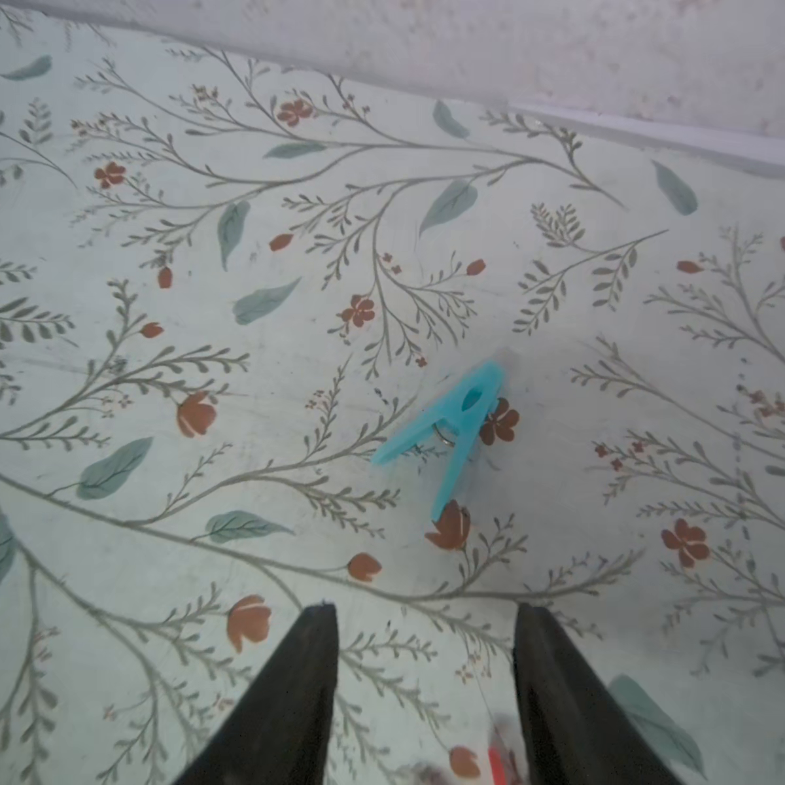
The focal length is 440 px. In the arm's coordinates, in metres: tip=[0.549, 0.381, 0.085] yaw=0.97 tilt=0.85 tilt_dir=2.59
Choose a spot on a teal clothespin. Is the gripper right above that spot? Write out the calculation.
Teal clothespin: at (458, 425)
Where the gripper would land: (435, 616)
Offset right in the image ≈ 0.009 m
Offset up in the image ≈ 0.057 m
Image right, in the arm's axes = (cos(yaw), sin(yaw)) = (cos(0.97), sin(0.97)) = (0.565, 0.825)
Image up, in the arm's axes = (-sin(yaw), cos(yaw)) = (-0.825, 0.565)
Move = offset right * image right + offset up * image up = 0.009 * (0.565, 0.825) + 0.057 * (-0.825, 0.565) = (-0.042, 0.040) m
New position = tip + move = (0.549, 0.381) + (-0.042, 0.040) = (0.507, 0.421) m
Distance to move = sqrt((-0.042)^2 + 0.040^2) = 0.058 m
Lined up (within 0.02 m)? 0.058 >= 0.02, so no
